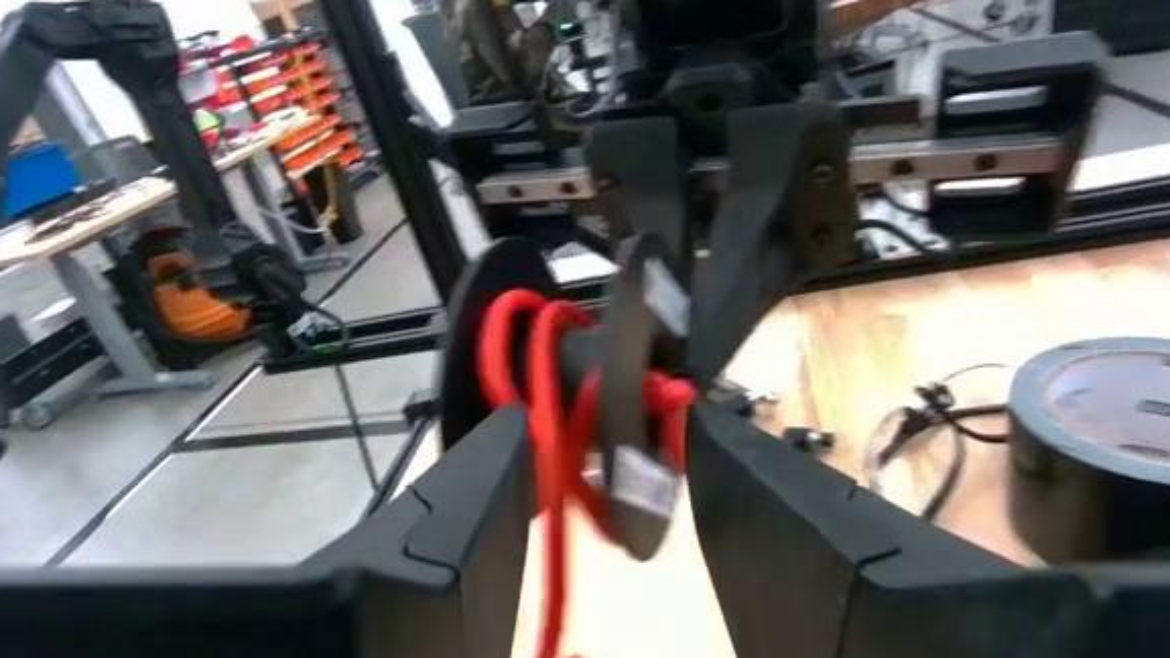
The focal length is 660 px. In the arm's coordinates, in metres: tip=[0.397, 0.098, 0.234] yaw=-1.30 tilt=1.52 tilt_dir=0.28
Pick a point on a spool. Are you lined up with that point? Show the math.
Spool: at (1101, 392)
Spot straight below the gripper: (624, 498)
Offset right in the image ≈ 0.230 m
Offset up in the image ≈ 0.193 m
Image right, in the arm's axes = (cos(yaw), sin(yaw)) = (cos(-1.30), sin(-1.30)) = (0.267, -0.964)
Image up, in the arm's axes = (-sin(yaw), cos(yaw)) = (0.964, 0.267)
Move = offset right × image right + offset up × image up = 0.230 × (0.267, -0.964) + 0.193 × (0.964, 0.267) = (0.247, -0.170) m
Target = tip + move = (0.397, 0.098) + (0.247, -0.170) = (0.644, -0.072) m
Length of the move = √(0.247² + (-0.170)²) = 0.300 m
Lined up (within 0.02 m)? 0.300 ≥ 0.02, so no
